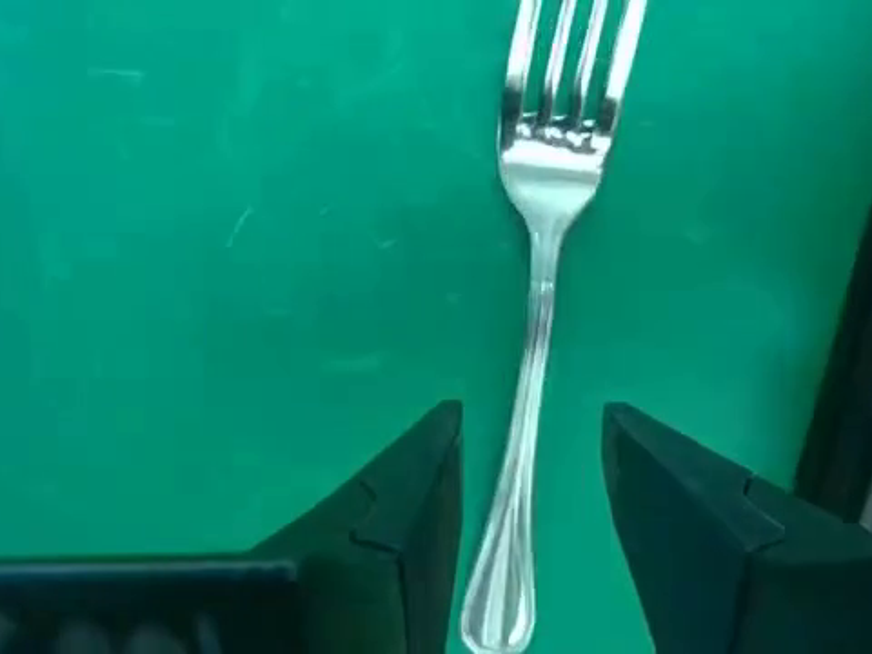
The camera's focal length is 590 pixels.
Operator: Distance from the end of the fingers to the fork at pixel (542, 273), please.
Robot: Roughly 4.7 centimeters
